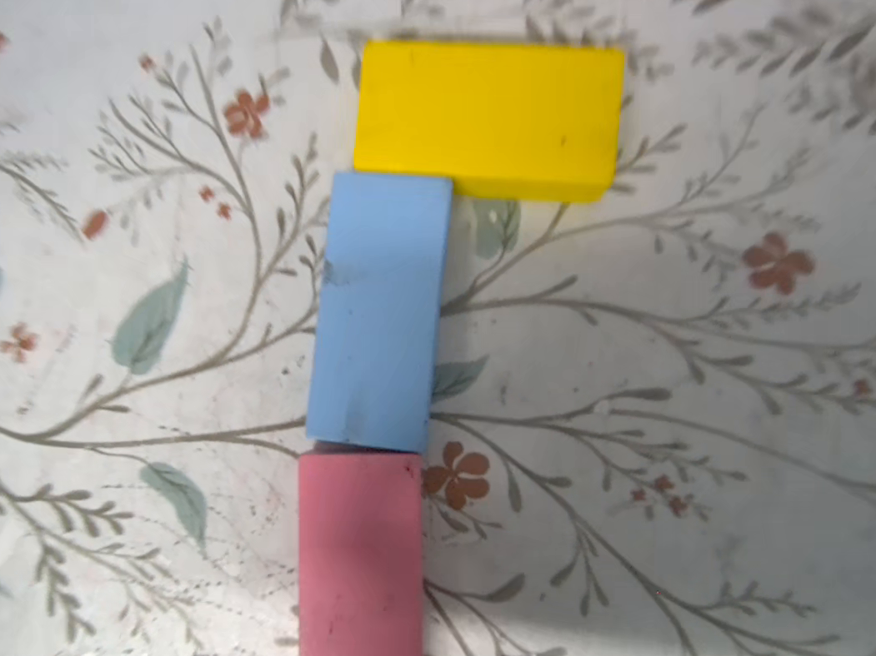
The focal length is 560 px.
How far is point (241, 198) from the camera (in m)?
0.153
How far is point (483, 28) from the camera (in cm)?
14.7
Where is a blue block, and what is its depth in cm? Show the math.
Pixel: (390, 212)
Endpoints: (365, 447), (393, 176)
Span in the image = √((393 - 365)² + (447 - 176)²) = 272 px
Real span ≈ 6.0 cm
Depth = focal length · real span / span in the image = 560 · 6.0 / 272 = 12.4 cm
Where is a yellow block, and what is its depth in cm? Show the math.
Pixel: (490, 116)
Endpoints: (359, 113), (618, 126)
Span in the image = √((618 - 359)² + (126 - 113)²) = 259 px
Real span ≈ 6.0 cm
Depth = focal length · real span / span in the image = 560 · 6.0 / 259 = 13.0 cm
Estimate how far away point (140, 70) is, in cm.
15.8
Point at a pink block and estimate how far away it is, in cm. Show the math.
Pixel: (357, 490)
Endpoints: (299, 598), (422, 597)
Span in the image = √((422 - 299)² + (598 - 597)²) = 123 px
Real span ≈ 2.8 cm
Depth = focal length · real span / span in the image = 560 · 2.8 / 123 = 12.7 cm
